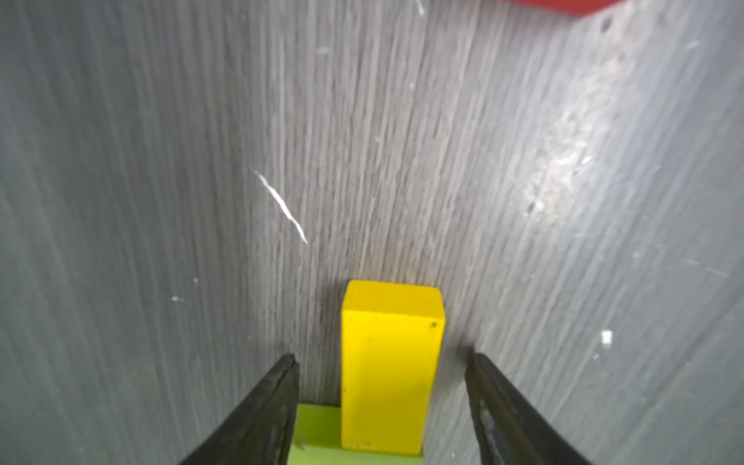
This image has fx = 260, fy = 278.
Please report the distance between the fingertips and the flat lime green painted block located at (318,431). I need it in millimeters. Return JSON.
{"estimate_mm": 36}
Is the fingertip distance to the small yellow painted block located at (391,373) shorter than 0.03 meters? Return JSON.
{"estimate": true}
